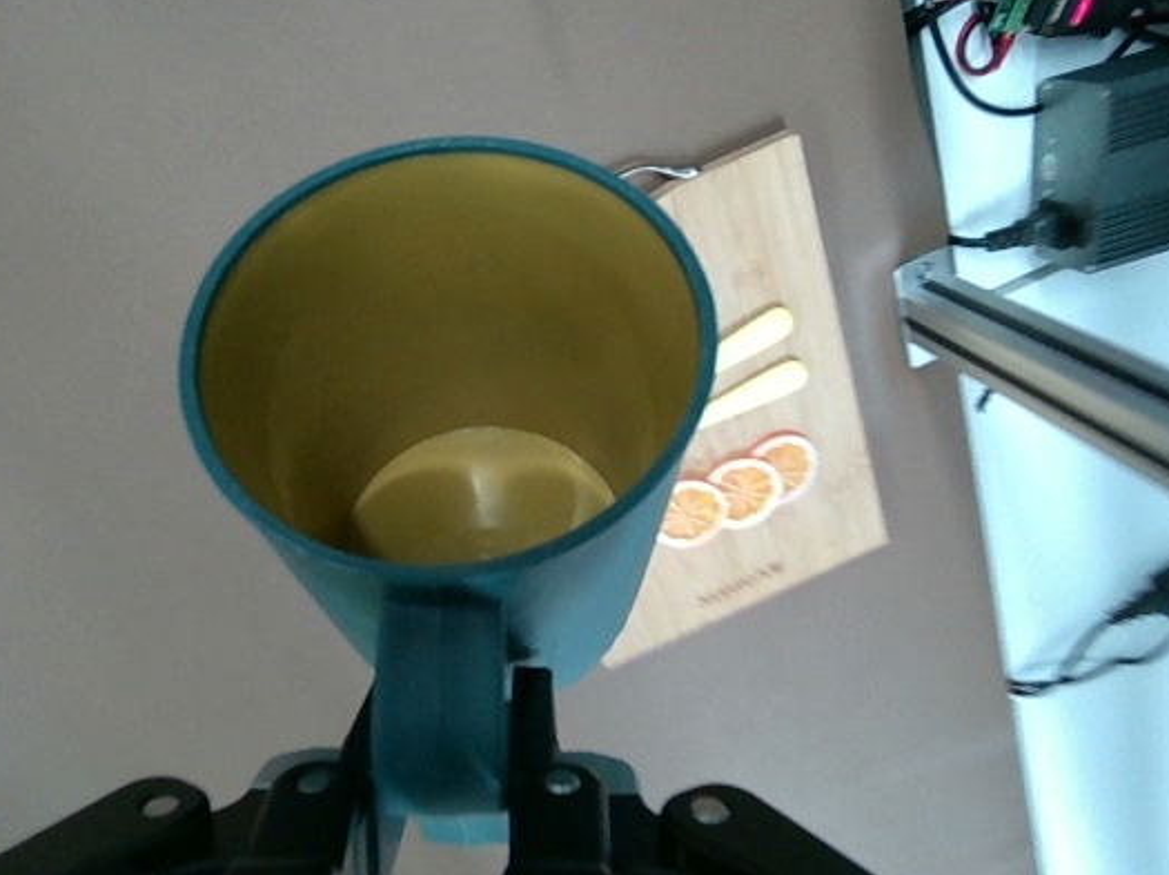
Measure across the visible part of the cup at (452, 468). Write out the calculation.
Real size ≈ 7.1 cm
Edges: (283, 557), (715, 331)
Size in pixels = sqrt((715 - 283)^2 + (557 - 331)^2) = 488 px
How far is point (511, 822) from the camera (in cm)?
11.1
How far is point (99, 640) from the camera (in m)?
0.584
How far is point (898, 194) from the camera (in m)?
0.559
